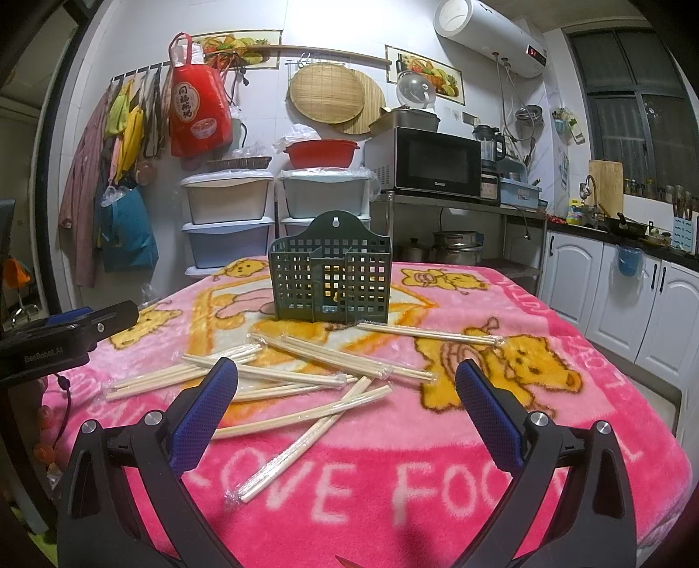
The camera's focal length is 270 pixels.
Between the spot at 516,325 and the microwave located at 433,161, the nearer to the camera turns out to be the spot at 516,325.
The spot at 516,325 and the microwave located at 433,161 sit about 83.1 centimeters from each other.
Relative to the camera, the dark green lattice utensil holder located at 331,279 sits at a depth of 38.2 centimeters.
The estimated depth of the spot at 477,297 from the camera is 49.5 centimeters.
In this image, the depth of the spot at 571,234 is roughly 116.8 centimeters.
